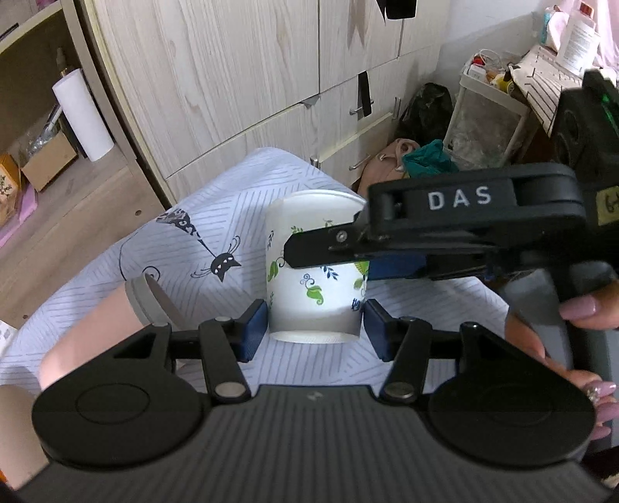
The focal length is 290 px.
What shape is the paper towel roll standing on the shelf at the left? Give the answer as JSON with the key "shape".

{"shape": "cylinder"}

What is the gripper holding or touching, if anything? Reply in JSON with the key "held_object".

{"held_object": "white cup with a leafy print"}

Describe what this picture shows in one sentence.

A black hand-held gripper is around a white cup with a green and blue plant print, over a patterned cloth in a cluttered room with pale wooden drawers.

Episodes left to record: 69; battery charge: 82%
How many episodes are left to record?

69 episodes

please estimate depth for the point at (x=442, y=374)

6.3 inches

